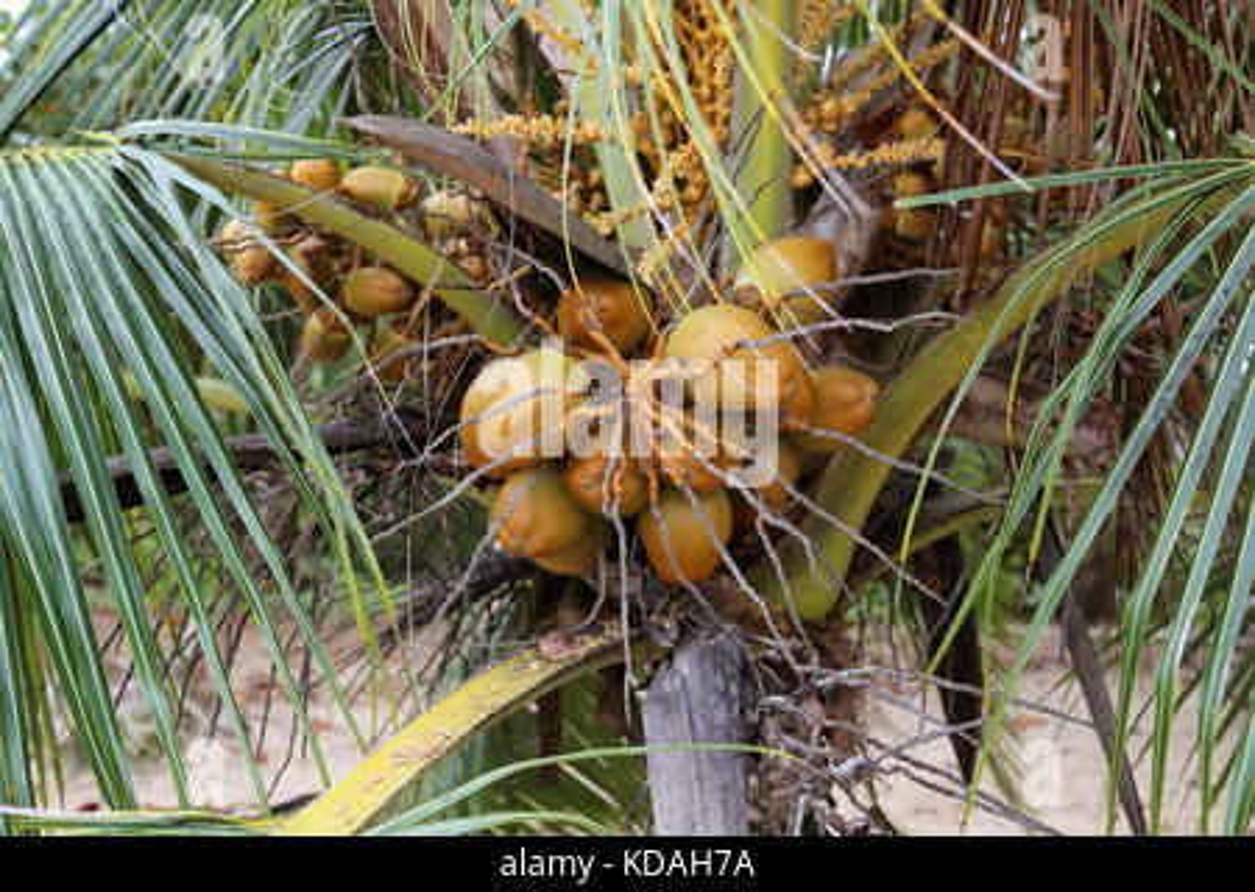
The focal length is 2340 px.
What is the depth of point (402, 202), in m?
3.53
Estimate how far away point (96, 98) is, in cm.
439.9
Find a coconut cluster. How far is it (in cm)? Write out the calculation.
Location: (656, 430)
Edge pixels: (478, 469), (863, 374)
Size in the image = √((863 - 478)² + (469 - 374)²) = 397 px
Actual size ≈ 54.1 cm
Depth = focal length · actual size / size in the image = 2340 · 54.1 / 397 = 318.9 cm
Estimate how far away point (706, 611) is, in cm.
337.0
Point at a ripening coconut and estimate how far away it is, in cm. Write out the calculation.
Location: (746, 358)
Edge pixels: (679, 324), (801, 394)
Size in the image = √((801 - 679)² + (394 - 324)²) = 141 px
Actual size ≈ 18.7 cm
Depth = focal length · actual size / size in the image = 2340 · 18.7 / 141 = 310.3 cm
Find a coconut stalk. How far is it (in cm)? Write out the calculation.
Location: (930, 394)
Edge pixels: (768, 595), (1186, 193)
Size in the image = √((1186 - 768)² + (595 - 193)²) = 580 px
Actual size ≈ 82.8 cm
Depth = focal length · actual size / size in the image = 2340 · 82.8 / 580 = 334.1 cm
